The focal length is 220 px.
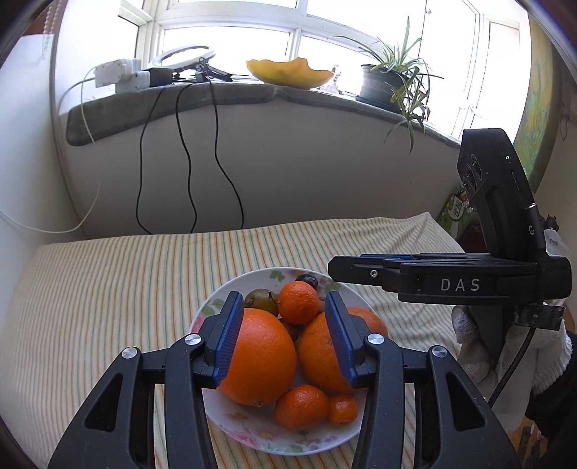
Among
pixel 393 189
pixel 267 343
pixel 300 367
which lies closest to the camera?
pixel 267 343

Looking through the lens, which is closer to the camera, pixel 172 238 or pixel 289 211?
pixel 172 238

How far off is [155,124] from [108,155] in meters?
0.12

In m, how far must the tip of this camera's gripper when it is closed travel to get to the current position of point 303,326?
0.06

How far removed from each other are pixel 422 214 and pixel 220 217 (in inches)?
17.70

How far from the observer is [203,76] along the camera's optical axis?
31.0cm

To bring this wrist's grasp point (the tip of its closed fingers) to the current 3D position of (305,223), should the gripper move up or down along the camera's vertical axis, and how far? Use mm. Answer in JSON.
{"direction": "up", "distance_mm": 61}

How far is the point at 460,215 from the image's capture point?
63.7cm

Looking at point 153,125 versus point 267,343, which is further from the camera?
point 153,125

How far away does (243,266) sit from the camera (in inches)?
10.60

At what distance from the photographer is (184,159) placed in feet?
1.18

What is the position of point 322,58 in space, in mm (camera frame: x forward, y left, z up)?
(852, -191, 938)

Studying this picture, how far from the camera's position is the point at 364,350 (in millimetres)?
72

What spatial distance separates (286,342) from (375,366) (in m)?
0.09

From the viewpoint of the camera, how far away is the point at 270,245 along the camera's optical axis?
30.4 centimetres

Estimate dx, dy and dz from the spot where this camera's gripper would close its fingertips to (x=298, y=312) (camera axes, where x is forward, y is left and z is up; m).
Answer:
(0.043, -0.011, -0.025)

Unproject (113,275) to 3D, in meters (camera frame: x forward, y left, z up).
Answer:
(0.216, 0.219, -0.045)

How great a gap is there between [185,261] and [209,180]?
0.21 m

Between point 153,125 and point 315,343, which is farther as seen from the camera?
point 153,125

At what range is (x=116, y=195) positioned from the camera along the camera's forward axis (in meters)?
0.35

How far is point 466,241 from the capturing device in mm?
656

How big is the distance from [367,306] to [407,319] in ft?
0.27

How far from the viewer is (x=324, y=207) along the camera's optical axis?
1.787ft

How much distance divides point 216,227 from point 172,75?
1.185 ft

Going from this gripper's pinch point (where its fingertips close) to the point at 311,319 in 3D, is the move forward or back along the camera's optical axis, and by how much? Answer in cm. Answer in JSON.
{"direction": "forward", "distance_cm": 4.7}

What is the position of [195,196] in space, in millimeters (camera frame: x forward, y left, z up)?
(415, 181, 88)

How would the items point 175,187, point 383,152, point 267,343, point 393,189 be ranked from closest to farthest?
point 267,343 < point 175,187 < point 383,152 < point 393,189
